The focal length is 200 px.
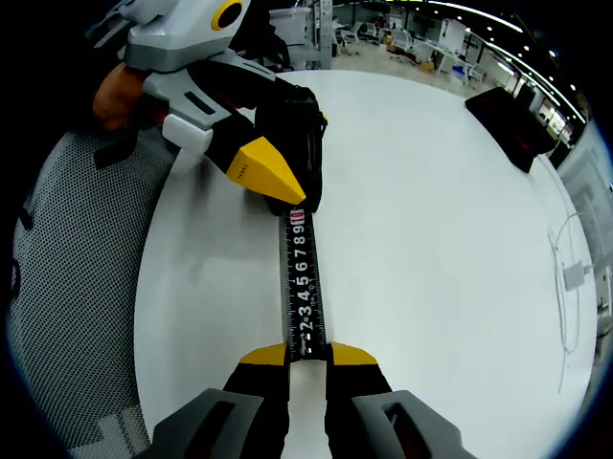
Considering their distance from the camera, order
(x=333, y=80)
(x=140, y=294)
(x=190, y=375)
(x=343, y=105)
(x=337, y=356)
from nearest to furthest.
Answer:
(x=337, y=356)
(x=190, y=375)
(x=140, y=294)
(x=343, y=105)
(x=333, y=80)

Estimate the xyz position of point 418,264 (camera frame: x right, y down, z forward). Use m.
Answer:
(0.087, 0.017, 0.144)

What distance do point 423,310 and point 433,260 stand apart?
4.2 centimetres

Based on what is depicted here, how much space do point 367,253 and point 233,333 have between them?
0.115 meters

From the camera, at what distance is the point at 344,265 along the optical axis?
0.479ft

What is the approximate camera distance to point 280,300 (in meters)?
0.137

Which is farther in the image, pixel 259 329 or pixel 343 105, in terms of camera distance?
pixel 343 105

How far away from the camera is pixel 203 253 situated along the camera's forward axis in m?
0.152

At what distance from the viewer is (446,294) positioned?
0.133 m

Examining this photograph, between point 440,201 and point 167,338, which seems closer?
point 167,338

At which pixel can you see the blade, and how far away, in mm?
(299,277), 123 mm

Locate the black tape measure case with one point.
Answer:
(298, 109)

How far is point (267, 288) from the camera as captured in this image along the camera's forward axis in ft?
0.460

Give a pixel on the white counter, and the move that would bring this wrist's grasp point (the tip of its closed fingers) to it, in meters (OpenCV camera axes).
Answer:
(431,230), offset (0.103, -0.072, 0.029)

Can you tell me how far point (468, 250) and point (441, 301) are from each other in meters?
0.062

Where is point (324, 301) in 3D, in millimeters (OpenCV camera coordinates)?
(11, 41, 136)

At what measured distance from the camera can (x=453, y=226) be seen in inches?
6.12

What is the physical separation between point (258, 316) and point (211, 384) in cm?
6.9

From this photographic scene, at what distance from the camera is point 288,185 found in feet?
0.390

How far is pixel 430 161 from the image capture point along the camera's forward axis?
187 millimetres
